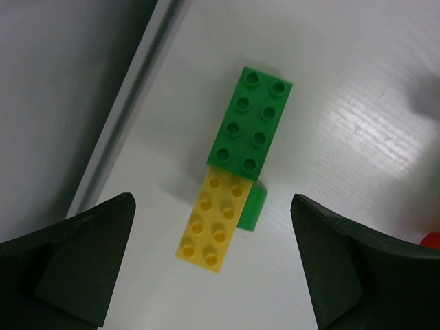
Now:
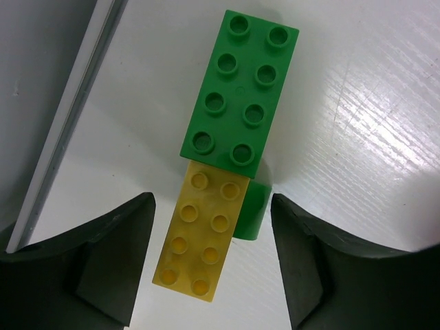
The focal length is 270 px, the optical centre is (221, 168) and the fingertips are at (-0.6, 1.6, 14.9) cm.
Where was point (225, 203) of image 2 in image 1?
[233, 200]
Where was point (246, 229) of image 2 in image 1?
[248, 222]
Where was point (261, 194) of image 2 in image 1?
[260, 195]
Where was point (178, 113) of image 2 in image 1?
[199, 136]
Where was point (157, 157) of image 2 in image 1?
[182, 169]
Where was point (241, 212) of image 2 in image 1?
[245, 207]
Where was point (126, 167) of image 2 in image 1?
[157, 178]
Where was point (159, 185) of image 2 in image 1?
[183, 191]
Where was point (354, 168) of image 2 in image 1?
[334, 173]
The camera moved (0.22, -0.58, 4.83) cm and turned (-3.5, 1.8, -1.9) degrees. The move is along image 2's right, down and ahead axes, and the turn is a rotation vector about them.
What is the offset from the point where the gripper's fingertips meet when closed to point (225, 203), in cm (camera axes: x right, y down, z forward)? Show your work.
In image 1: (233, 200)
Lens distortion: small
Without the rotation = (233, 200) rotated by (3.5, -1.8, 1.9) degrees = (224, 184)
Shift in y = 184 - 203 = -19 px
Pixels from centre = 184 - 168 = 16 px
Depth = (focal length * move down - pixels from centre * move ahead) / shift = (270 * (-0.58) - 16 * 4.83) / (-19) = (-156.6 - 77.28) / (-19) = -233.88 / (-19) = 12.3 cm
Right of the camera = (x - centre x) * depth / focal length = (225 - 221) * 12.3 / 270 = 0.2 cm
Down from the camera = (y - centre y) * depth / focal length = (203 - 168) * 12.3 / 270 = 1.6 cm
Offset = (right, down, depth) - fingertips = (0.2, 1.6, 12.3) - (-0.6, 1.6, 14.9) = (0.8, 0.0, -2.6) cm
Would closing now pinch that exact spot? no
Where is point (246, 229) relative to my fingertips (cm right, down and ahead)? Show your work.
In image 1: (248, 222)
Lens distortion: small
Without the rotation = (248, 222) rotated by (3.5, -1.8, 1.9) degrees = (238, 206)
Shift in y = 206 - 229 = -23 px
Pixels from centre = 206 - 168 = 38 px
Depth = (focal length * move down - pixels from centre * move ahead) / shift = (270 * (-0.58) - 38 * 4.83) / (-23) = (-156.6 - 183.54) / (-23) = -340.14 / (-23) = 14.8 cm
Right of the camera = (x - centre x) * depth / focal length = (246 - 221) * 14.8 / 270 = 1.4 cm
Down from the camera = (y - centre y) * depth / focal length = (229 - 168) * 14.8 / 270 = 3.3 cm
Offset = (right, down, depth) - fingertips = (1.4, 3.3, 14.8) - (-0.6, 1.6, 14.9) = (2.0, 1.7, -0.1) cm
Would closing now pinch that exact spot? maybe
